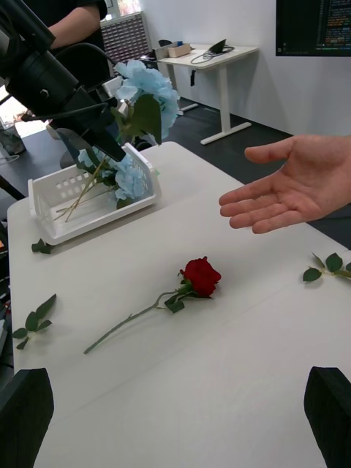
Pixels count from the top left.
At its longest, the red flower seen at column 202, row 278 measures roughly 3 inches.
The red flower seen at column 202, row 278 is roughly 2 inches across.
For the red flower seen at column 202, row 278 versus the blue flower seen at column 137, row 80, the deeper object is the red flower.
